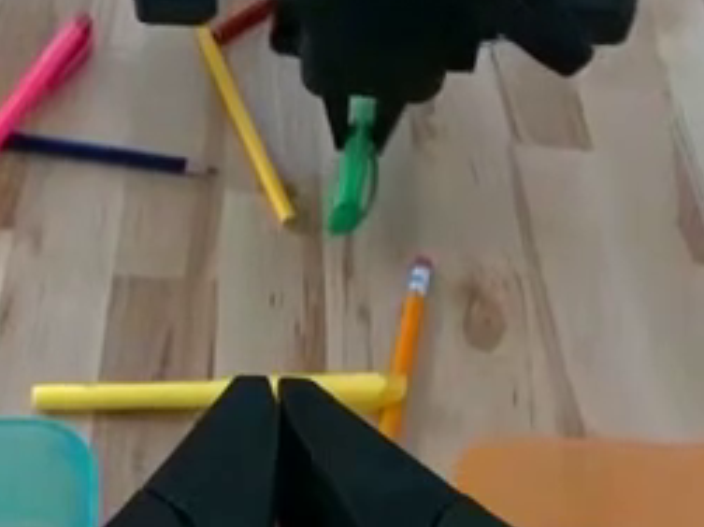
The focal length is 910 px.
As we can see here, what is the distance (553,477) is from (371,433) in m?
0.211

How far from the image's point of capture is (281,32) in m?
0.367

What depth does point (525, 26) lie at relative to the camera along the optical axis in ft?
0.988

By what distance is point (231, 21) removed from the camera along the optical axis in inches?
18.25

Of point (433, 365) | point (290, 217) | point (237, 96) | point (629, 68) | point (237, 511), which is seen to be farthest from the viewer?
point (629, 68)

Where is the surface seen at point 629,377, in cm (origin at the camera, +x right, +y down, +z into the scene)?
(10.9, 4.5, 38.4)

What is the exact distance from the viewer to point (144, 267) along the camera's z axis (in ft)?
1.213

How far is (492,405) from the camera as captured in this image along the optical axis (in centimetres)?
36.4

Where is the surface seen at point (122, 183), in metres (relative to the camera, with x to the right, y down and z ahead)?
(-0.102, -0.036, 0.394)

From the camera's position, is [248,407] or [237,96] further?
[237,96]

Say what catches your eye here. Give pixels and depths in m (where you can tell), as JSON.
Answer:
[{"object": "orange pencil", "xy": [408, 329], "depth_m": 0.372}, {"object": "dark blue pencil", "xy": [26, 144], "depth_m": 0.392}, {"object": "yellow pen", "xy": [206, 399]}, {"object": "yellow-orange pencil", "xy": [245, 124], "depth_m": 0.421}]

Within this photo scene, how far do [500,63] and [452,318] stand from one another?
0.544 feet

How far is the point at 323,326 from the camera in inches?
14.57

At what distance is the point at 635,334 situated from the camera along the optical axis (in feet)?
1.305

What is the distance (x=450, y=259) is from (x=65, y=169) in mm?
173

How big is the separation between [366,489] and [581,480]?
0.230 metres

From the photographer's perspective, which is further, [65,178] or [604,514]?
[65,178]

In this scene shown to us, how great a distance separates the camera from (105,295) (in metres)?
0.358
